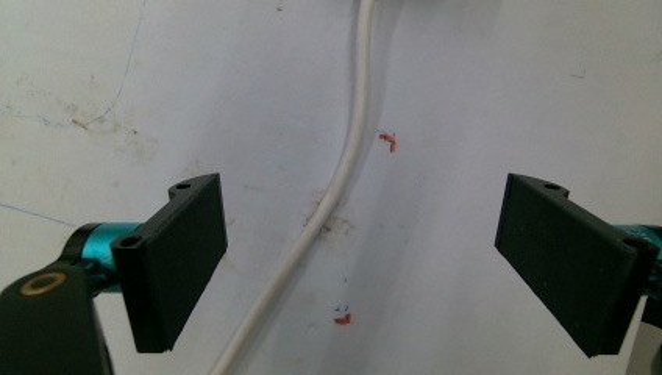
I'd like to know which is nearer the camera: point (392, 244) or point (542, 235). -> point (542, 235)
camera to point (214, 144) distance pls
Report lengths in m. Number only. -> 0.185
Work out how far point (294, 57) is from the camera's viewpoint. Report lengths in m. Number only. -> 0.182
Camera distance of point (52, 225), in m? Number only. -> 0.191
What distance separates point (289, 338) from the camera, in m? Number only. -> 0.181
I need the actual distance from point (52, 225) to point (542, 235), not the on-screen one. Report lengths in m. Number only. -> 0.237
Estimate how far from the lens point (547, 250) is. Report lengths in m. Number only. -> 0.085
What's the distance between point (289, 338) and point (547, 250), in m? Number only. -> 0.139
